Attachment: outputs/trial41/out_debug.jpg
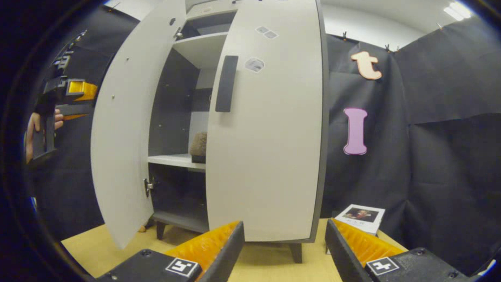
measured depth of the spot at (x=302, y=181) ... 37 centimetres
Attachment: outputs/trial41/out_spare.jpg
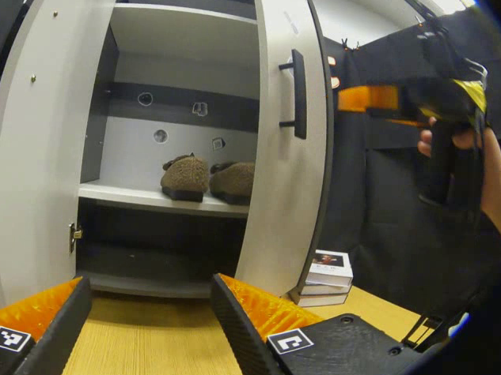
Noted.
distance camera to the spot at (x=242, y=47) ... 59 centimetres
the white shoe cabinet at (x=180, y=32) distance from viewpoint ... 50 centimetres
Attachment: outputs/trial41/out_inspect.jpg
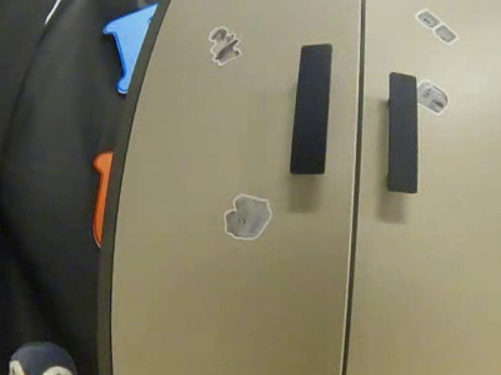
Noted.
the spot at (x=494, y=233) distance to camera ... 36 centimetres
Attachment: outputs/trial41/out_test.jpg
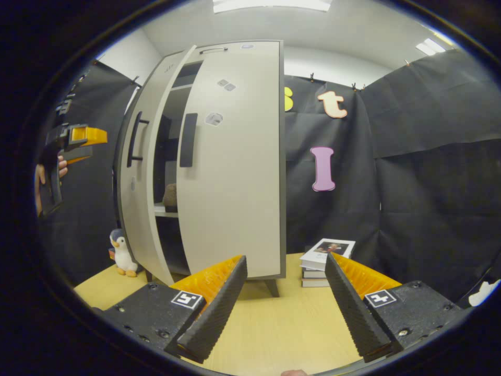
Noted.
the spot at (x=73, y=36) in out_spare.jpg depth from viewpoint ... 23 centimetres
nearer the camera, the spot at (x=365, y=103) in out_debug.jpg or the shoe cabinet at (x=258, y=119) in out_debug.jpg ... the shoe cabinet at (x=258, y=119) in out_debug.jpg
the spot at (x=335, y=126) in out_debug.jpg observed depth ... 85 centimetres
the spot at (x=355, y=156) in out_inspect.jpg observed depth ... 34 centimetres
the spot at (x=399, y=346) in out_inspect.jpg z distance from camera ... 31 centimetres
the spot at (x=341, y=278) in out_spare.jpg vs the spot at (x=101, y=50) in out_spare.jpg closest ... the spot at (x=101, y=50) in out_spare.jpg
